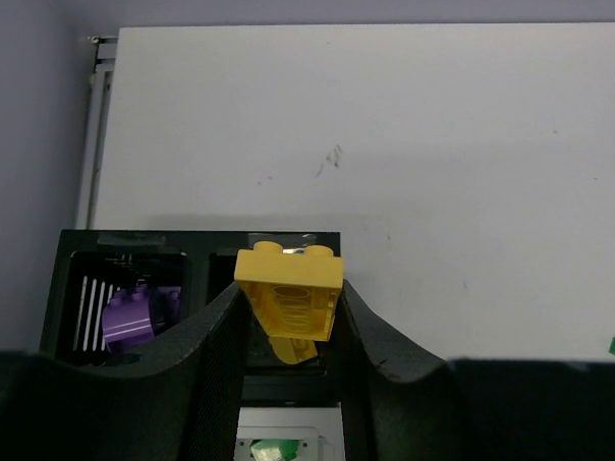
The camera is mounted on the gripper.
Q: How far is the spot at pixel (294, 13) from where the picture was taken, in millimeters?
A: 455
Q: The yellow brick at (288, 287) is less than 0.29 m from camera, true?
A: yep
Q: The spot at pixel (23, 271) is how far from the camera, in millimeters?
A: 369
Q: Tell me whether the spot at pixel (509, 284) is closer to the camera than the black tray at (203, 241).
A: nope
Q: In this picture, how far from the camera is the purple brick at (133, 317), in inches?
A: 11.0
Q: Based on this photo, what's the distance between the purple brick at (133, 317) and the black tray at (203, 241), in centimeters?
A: 7.7
